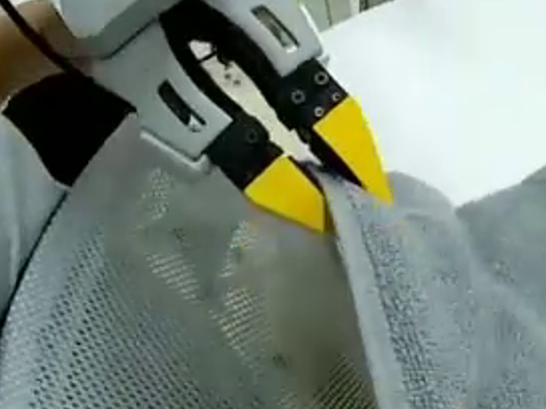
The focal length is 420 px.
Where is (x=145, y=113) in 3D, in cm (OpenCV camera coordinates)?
(-5.2, -3.6, 16.2)

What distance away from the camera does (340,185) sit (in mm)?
159

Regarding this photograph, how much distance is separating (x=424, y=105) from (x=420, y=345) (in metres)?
0.32

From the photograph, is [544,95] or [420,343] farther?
[544,95]

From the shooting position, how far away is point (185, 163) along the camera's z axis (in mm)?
163

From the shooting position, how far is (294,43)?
16.7cm

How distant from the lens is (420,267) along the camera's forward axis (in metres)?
0.14

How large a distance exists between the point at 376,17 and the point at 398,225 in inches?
24.34

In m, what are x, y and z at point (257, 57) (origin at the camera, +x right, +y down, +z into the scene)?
(-0.009, -0.059, 0.168)

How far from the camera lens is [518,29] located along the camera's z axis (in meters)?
0.41

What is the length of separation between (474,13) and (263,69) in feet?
1.58

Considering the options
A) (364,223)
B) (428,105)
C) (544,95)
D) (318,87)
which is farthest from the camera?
(428,105)

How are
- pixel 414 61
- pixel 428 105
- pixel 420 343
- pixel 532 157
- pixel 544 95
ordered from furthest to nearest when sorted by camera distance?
1. pixel 414 61
2. pixel 428 105
3. pixel 544 95
4. pixel 532 157
5. pixel 420 343

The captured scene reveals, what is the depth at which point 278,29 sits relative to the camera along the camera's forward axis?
0.547 feet

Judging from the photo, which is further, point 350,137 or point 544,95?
point 544,95

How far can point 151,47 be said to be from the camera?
0.529 ft

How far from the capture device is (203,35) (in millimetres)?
180

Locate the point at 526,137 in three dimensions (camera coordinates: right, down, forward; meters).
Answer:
(0.188, -0.055, 0.279)

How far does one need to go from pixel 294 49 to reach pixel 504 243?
0.15m

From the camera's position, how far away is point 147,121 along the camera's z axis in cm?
16.3

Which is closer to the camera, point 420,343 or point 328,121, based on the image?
point 420,343

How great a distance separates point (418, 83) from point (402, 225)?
12.41 inches

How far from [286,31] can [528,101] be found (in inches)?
9.96
